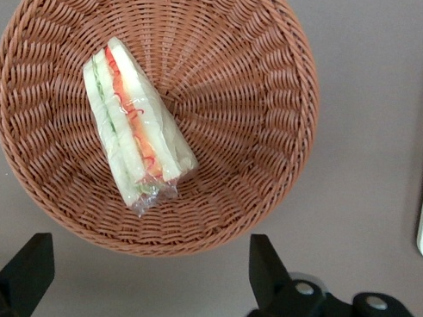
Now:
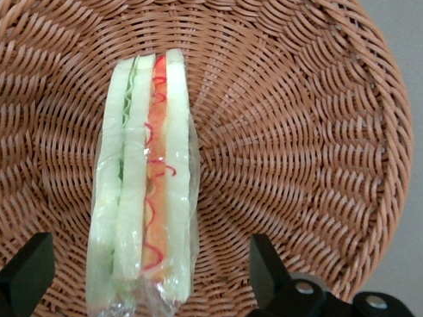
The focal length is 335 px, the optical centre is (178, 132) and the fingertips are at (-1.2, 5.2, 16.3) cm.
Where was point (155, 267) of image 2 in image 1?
[152, 165]
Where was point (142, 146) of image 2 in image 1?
[118, 107]
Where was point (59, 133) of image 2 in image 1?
[76, 132]
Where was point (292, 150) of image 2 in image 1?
[241, 84]
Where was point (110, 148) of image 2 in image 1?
[101, 118]
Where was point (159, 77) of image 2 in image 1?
[112, 61]
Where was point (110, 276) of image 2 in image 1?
[131, 183]
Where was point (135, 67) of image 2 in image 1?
[95, 63]
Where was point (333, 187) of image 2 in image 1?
[276, 106]
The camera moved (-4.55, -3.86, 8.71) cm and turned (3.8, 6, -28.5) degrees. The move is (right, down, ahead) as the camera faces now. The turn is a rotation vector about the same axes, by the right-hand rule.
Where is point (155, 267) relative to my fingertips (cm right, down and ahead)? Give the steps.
Match in image 1: (152, 165)
Lens distortion: small
Corrected for the turn = (152, 165) rotated by (-3.8, -6, 28.5) degrees = (99, 162)
Parallax in y = 162 − 267 = -105 px
Pixels from centre = 162 − 132 = 30 px
Depth = (focal length × move down − pixels from centre × move ahead) / parallax = (335 × (-3.86) − 30 × 8.71) / (-105) = (-1293.1 − 261.3) / (-105) = -1554.4 / (-105) = 14.8 cm
Right of the camera = (x − centre x) × depth / focal length = (155 − 178) × 14.8 / 335 = -1.0 cm
Down from the camera = (y − centre y) × depth / focal length = (267 − 132) × 14.8 / 335 = 6.0 cm
From the fingertips = (right, down, depth) − fingertips = (-1.0, 6.0, 14.8) − (-1.2, 5.2, 16.3) = (0.2, 0.8, -1.5) cm
Between the fingers? yes
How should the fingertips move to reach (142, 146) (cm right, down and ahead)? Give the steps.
Match in image 1: (118, 107)
Lens distortion: small
Corrected for the turn = (118, 107) rotated by (-3.8, -6, 28.5) degrees = (97, 93)
Parallax in y = 93 − 146 = -53 px
Pixels from centre = 93 − 132 = -39 px
Depth = (focal length × move down − pixels from centre × move ahead) / parallax = (335 × (-3.86) − (-39) × 8.71) / (-53) = (-1293.1 − (-339.69)) / (-53) = -953.41 / (-53) = 18.0 cm
Right of the camera = (x − centre x) × depth / focal length = (142 − 178) × 18.0 / 335 = -1.9 cm
Down from the camera = (y − centre y) × depth / focal length = (146 − 132) × 18.0 / 335 = 0.8 cm
From the fingertips = (right, down, depth) − fingertips = (-1.9, 0.8, 18.0) − (-1.2, 5.2, 16.3) = (-0.7, -4.4, 1.7) cm
Between the fingers? no
